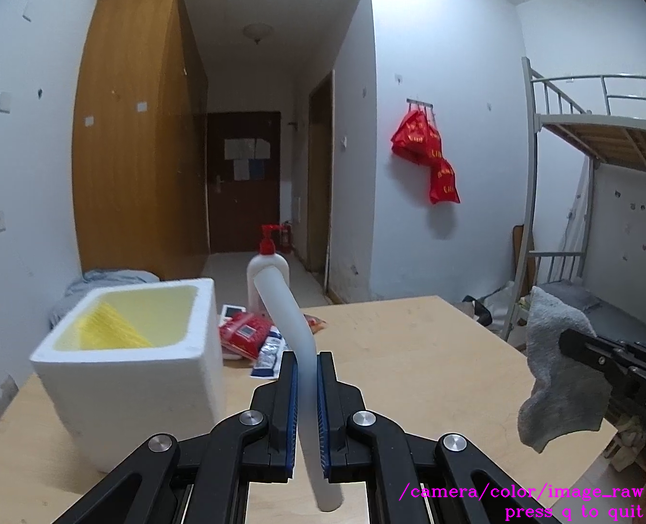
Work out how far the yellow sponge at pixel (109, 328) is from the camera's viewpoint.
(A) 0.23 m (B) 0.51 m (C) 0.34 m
(A) 0.23 m
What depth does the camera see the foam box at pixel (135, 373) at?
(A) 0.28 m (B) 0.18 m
(B) 0.18 m
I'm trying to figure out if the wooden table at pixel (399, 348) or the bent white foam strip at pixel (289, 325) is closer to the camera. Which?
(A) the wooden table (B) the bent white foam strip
(B) the bent white foam strip
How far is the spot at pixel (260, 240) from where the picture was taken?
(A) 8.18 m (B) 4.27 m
(B) 4.27 m
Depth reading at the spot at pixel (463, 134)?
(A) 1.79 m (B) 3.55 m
(A) 1.79 m
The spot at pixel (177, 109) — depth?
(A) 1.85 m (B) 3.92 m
(A) 1.85 m
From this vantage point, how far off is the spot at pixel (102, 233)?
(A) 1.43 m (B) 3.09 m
(A) 1.43 m
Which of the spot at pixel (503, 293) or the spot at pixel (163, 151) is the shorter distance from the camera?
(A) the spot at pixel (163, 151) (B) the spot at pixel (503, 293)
(A) the spot at pixel (163, 151)
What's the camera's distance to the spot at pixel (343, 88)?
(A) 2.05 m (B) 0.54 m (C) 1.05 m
(A) 2.05 m
